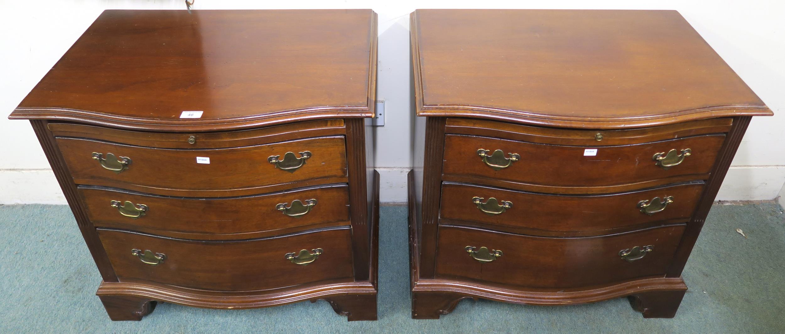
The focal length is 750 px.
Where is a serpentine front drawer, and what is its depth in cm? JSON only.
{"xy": [207, 166], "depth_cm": 166.0}
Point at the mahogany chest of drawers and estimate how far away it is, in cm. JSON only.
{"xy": [220, 155], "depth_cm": 163.7}
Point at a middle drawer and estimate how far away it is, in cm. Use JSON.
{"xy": [217, 213], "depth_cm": 175.5}
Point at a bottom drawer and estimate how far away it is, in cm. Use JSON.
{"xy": [230, 260], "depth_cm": 187.2}
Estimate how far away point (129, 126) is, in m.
1.57
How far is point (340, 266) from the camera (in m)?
1.93
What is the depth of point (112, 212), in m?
1.78
